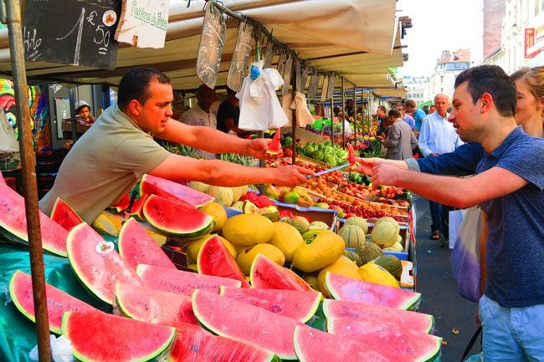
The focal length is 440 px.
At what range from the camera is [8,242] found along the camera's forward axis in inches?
71.7

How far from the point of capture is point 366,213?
5598 mm

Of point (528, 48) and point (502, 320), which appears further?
point (528, 48)

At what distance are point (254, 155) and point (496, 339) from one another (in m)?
1.79

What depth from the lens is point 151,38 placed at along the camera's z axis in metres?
2.83

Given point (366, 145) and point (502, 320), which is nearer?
point (502, 320)

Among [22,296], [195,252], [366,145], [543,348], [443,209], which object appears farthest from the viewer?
[366,145]

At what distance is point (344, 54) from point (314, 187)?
2.47 meters

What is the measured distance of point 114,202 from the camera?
8.41 feet

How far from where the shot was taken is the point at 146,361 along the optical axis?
1.23 metres

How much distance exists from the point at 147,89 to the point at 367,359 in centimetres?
186

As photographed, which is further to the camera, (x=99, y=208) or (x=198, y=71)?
(x=198, y=71)

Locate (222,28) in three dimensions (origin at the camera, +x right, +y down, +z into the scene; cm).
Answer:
(-46, -140, 402)

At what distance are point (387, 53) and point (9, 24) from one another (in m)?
4.25

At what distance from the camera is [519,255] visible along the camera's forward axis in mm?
2066

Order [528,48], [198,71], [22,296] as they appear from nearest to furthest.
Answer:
[22,296] → [198,71] → [528,48]

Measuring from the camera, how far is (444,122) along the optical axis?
786 cm

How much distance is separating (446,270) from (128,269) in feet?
17.7

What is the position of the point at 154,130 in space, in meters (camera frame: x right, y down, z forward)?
(-0.72, -0.31, 2.69)

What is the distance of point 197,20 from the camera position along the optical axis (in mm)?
3936

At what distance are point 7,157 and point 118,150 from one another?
4.99 meters

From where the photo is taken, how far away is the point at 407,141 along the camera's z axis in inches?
383

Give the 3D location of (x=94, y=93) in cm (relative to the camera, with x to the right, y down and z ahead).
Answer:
(-611, -303, 1509)
